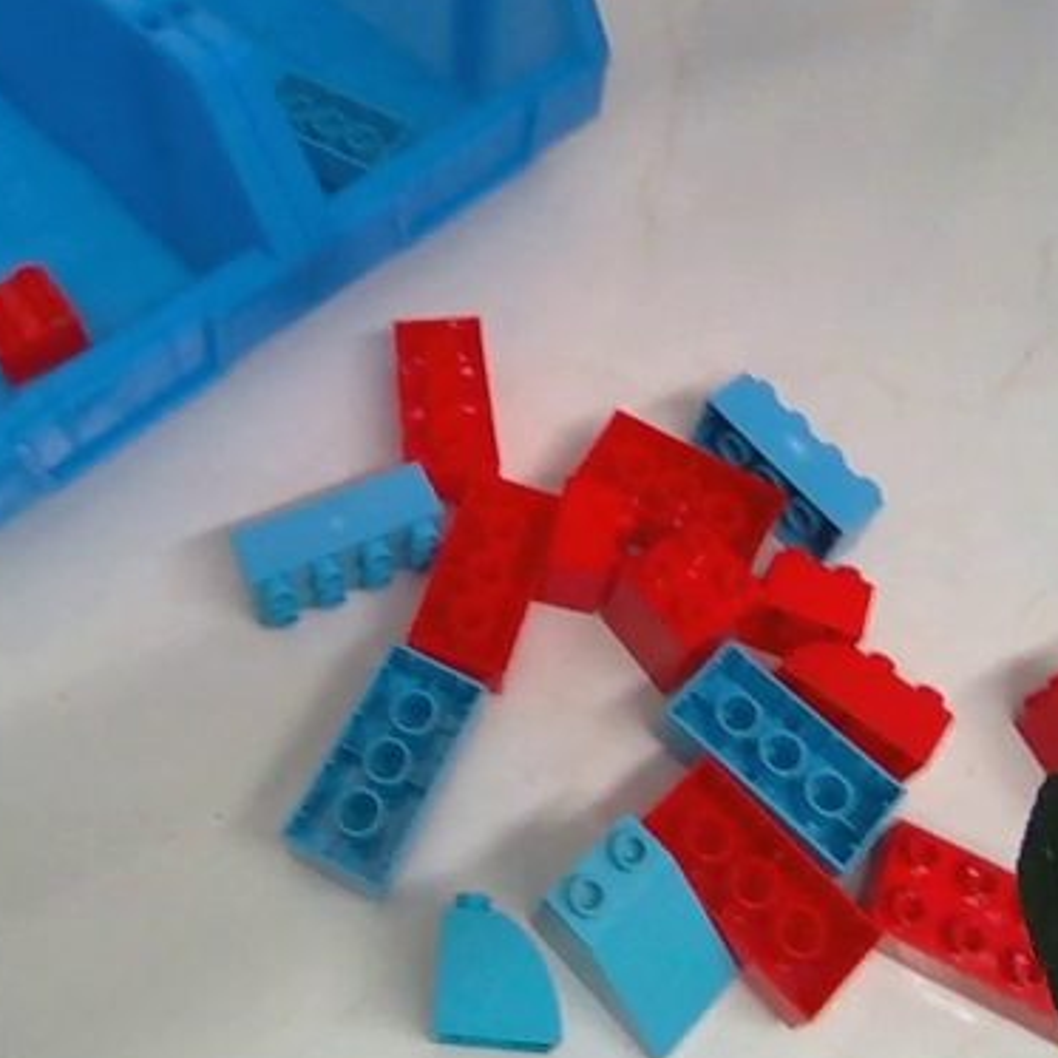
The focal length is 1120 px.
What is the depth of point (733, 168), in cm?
48.0
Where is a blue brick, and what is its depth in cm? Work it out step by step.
Position in the image: (353, 829)
Endpoints: (329, 872), (436, 666)
Size in the image = sqrt((436 - 329)**2 + (872 - 666)**2) = 232 px
Real size ~ 6.5 cm
Distance = focal length * real size / size in the image = 1120 * 6.5 / 232 = 31.4 cm
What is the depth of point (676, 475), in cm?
36.8
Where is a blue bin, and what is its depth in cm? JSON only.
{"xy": [177, 24], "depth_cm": 34.6}
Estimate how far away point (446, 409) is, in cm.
37.8
